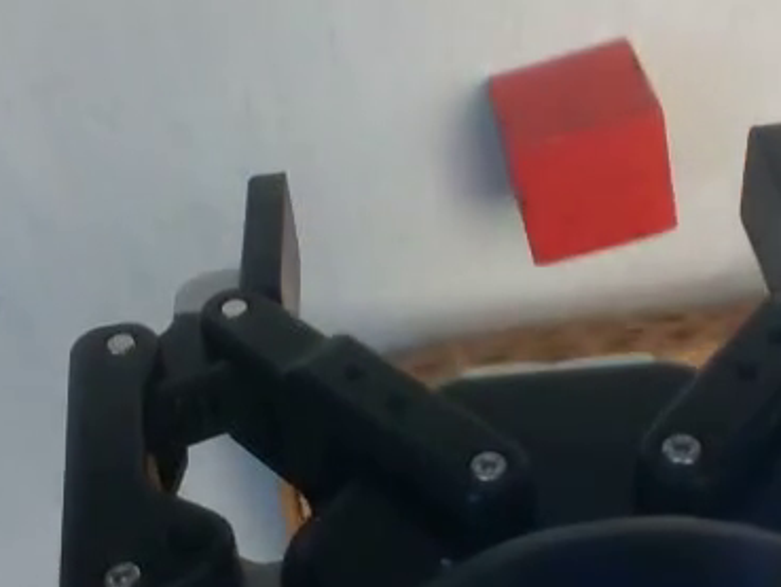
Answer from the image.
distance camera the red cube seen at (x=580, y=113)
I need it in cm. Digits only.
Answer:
41.6
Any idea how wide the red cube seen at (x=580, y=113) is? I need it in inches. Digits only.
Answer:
1.9
